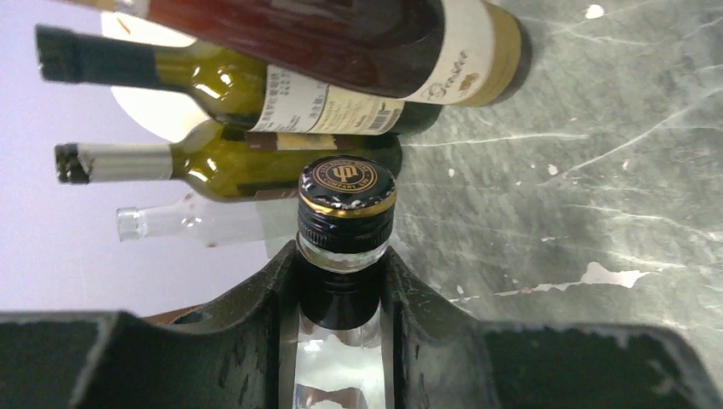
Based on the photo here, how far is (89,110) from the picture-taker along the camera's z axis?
634 millimetres

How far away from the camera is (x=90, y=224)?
589 millimetres

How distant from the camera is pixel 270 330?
0.287ft

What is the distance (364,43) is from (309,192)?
12.6 cm

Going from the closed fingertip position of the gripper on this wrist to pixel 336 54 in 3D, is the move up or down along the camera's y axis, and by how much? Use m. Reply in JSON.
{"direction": "up", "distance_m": 0.097}

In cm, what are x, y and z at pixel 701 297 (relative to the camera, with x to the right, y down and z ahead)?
(19.9, 5.3, 21.2)

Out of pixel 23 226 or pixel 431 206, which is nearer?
pixel 431 206

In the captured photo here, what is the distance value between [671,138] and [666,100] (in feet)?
0.074

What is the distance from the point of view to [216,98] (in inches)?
9.46

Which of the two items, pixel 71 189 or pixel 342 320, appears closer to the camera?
pixel 342 320

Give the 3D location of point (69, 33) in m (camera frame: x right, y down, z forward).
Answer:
(-0.158, -0.094, 0.198)

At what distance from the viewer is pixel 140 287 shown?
1.974ft

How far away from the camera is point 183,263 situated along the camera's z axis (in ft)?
2.125

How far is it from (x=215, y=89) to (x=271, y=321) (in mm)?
196

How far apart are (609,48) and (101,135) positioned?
2.398 feet

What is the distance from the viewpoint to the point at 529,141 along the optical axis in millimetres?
284

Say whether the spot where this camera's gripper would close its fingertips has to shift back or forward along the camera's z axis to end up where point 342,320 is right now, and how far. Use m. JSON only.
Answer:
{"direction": "back", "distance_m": 0.028}

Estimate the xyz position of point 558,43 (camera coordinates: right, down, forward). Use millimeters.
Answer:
(141, -117, 261)

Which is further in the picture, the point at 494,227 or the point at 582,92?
the point at 494,227

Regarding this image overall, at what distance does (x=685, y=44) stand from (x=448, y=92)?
0.434ft

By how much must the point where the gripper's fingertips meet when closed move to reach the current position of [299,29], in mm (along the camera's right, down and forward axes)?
(-23, -102, 26)

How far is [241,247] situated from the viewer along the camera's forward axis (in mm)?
711

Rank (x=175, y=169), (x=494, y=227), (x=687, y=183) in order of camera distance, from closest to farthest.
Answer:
(x=687, y=183), (x=175, y=169), (x=494, y=227)

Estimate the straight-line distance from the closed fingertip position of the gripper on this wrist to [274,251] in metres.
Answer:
0.580

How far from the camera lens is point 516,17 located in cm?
28.3

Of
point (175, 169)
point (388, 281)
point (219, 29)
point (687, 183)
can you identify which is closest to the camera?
point (388, 281)

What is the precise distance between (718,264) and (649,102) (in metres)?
0.101
